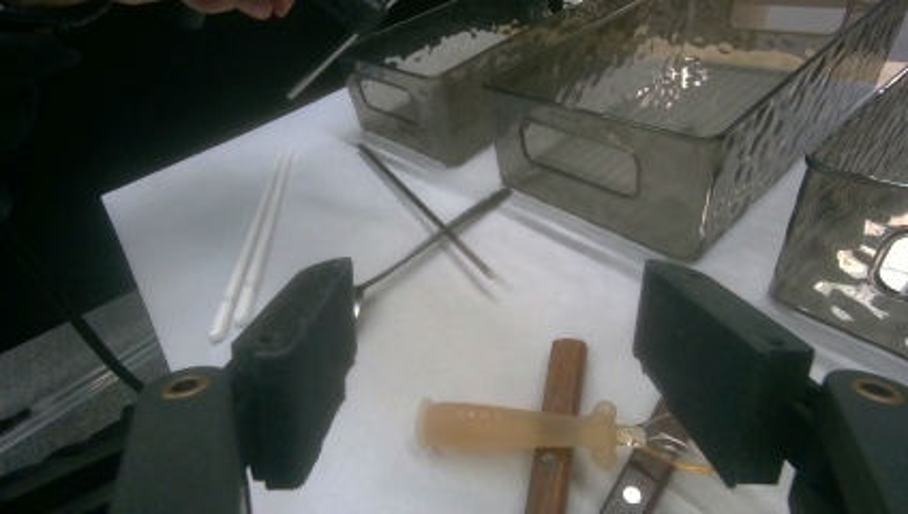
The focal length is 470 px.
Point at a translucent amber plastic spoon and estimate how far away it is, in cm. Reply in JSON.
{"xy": [455, 425], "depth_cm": 18.8}
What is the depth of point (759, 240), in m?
0.26
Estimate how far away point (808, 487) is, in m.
0.06
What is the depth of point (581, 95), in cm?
36.7
